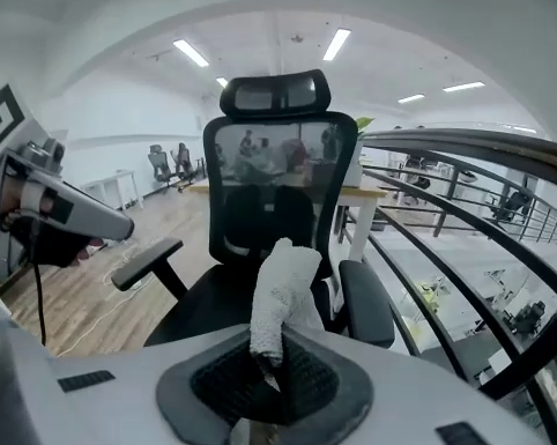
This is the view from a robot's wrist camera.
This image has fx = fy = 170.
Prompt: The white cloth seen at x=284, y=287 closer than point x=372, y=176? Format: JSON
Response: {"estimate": true}

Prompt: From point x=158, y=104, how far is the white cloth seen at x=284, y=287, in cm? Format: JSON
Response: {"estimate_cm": 523.1}

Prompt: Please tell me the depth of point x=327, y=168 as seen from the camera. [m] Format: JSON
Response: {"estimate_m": 0.517}

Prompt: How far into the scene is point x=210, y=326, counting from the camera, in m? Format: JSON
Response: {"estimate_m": 0.415}

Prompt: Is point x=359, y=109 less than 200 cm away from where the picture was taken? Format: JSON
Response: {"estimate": false}

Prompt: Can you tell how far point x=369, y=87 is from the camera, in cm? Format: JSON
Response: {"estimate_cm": 404.2}

